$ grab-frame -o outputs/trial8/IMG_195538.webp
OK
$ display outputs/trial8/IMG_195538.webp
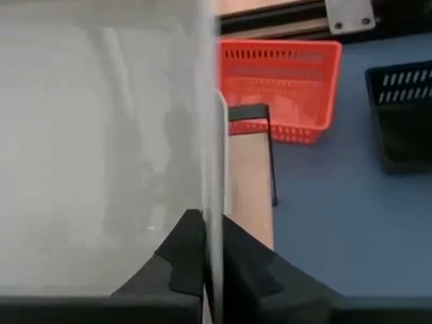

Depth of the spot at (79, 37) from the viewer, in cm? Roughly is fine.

Roughly 18 centimetres from the viewpoint.

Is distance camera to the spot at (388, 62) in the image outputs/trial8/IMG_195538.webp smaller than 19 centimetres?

no

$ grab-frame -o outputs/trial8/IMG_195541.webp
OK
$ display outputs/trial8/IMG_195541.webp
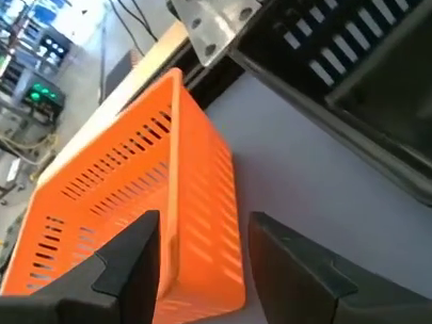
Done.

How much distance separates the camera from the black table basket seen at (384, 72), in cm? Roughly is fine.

The camera is 15 centimetres from the black table basket seen at (384, 72).

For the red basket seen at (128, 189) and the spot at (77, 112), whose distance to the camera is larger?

the spot at (77, 112)

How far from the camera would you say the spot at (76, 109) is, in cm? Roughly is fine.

The depth is 319 centimetres.

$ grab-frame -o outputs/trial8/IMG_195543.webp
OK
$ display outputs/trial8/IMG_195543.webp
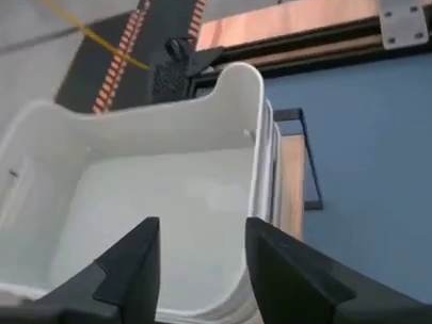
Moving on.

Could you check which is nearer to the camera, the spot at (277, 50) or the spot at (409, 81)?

It's the spot at (409, 81).

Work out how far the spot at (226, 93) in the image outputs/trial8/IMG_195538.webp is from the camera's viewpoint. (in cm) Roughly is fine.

The spot at (226, 93) in the image outputs/trial8/IMG_195538.webp sits about 47 centimetres away.

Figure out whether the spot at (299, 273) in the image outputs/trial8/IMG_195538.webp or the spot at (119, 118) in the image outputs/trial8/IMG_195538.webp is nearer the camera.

Looks like the spot at (299, 273) in the image outputs/trial8/IMG_195538.webp.

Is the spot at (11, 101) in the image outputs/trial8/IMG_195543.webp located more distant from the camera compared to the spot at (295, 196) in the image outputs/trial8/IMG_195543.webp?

yes

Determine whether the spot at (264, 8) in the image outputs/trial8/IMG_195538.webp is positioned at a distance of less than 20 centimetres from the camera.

no

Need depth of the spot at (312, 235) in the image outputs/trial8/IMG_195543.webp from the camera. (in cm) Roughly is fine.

Depth: 42 centimetres.

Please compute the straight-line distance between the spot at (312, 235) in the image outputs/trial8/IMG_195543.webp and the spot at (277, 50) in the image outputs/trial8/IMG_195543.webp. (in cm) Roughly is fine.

Roughly 31 centimetres.

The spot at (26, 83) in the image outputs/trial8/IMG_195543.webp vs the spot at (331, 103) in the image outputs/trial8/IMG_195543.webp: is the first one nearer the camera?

no

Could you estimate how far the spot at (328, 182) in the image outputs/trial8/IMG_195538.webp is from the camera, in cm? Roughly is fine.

Its depth is about 39 centimetres.

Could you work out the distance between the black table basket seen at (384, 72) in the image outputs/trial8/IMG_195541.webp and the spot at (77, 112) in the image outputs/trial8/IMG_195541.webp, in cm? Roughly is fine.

Looks like 331 centimetres.

